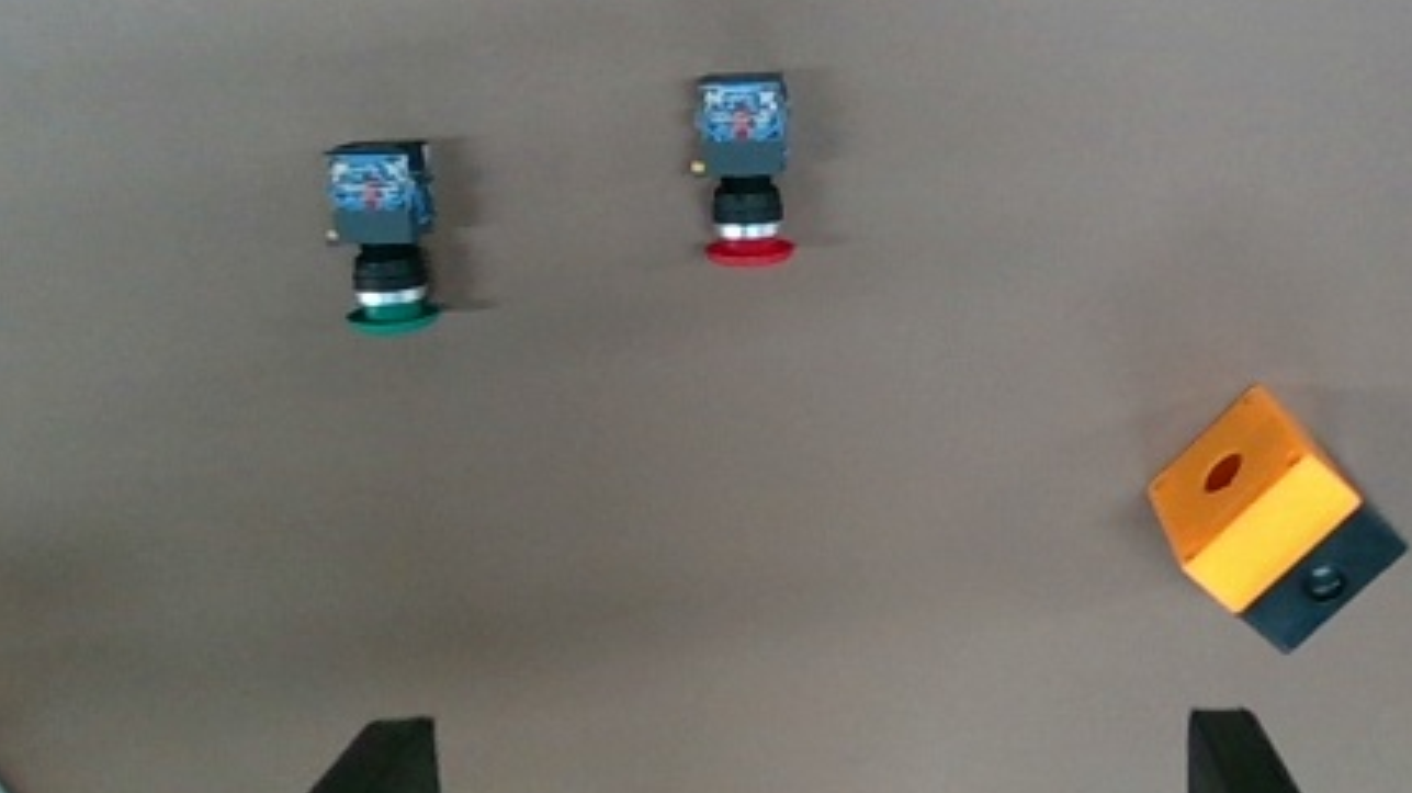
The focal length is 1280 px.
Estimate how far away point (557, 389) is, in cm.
57.7
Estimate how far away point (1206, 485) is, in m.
0.559
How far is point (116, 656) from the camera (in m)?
0.612
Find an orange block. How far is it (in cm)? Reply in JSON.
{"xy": [1255, 495], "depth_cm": 52.3}
